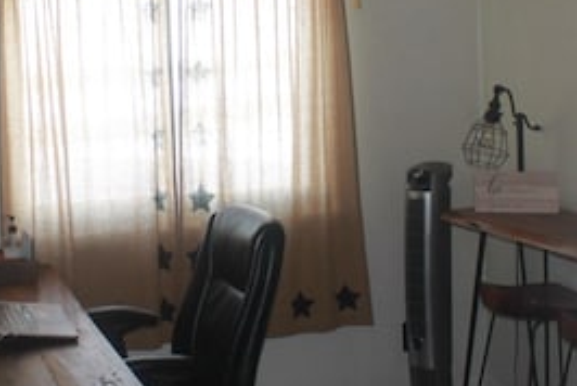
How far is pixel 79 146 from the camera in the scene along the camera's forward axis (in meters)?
3.96

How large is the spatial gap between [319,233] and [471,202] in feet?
2.74

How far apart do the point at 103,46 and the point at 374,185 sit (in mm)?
1428

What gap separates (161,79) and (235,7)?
44 centimetres

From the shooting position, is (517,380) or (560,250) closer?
(560,250)

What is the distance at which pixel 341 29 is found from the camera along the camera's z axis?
4.31m

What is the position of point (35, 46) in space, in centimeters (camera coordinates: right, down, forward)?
(-99, -57, 382)

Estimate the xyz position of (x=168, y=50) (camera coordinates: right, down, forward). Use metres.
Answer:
(-0.49, -0.58, 4.04)

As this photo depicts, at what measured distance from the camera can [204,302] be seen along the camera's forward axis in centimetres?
336

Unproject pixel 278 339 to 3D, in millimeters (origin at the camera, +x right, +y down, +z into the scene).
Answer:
(-50, 639, 4522)

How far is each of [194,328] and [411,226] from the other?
1.31 metres

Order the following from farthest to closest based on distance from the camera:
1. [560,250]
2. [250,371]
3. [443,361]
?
[443,361] > [560,250] > [250,371]

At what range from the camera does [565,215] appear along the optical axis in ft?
13.7

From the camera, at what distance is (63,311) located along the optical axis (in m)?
3.12

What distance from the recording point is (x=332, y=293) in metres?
4.47

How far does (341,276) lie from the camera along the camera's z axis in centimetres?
447

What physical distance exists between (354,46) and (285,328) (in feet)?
4.19

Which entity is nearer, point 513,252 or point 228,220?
point 228,220

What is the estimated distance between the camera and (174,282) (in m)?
4.15

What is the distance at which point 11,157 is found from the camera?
3.85 meters

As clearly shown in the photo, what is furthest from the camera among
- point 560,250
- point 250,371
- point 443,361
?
point 443,361

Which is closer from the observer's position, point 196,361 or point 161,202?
point 196,361

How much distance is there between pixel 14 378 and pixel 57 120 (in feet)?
5.28
